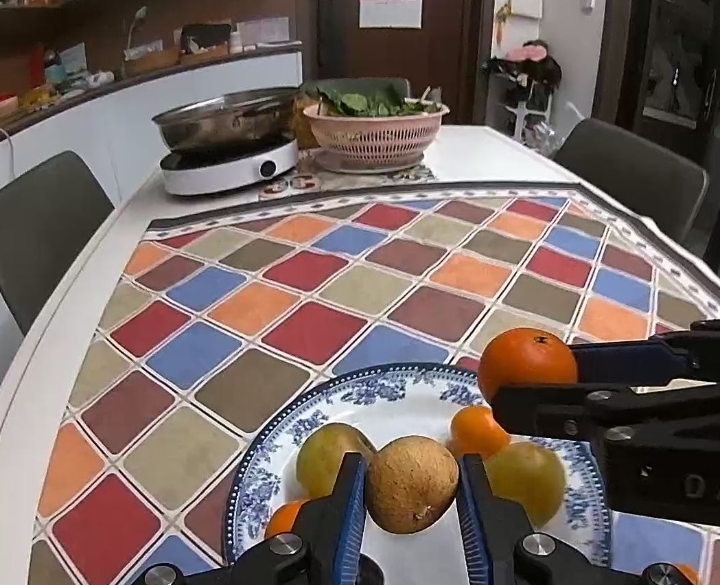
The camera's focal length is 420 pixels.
Which has the larger depth value, the spot at pixel (x=501, y=97) or the spot at pixel (x=318, y=245)?
the spot at pixel (x=501, y=97)
Depth to the spot at pixel (x=182, y=399), please.
about 29.7 cm
Judge whether the spot at pixel (x=156, y=329) lies more than 30 cm away from the camera. Return a boolean.
true
In terms of distance from the camera, by what margin does the spot at pixel (x=456, y=32) exceed the spot at pixel (x=101, y=237)?
about 141.3 cm
Checking: how far is the spot at pixel (x=664, y=122) from my camera right now?
about 160.0 cm
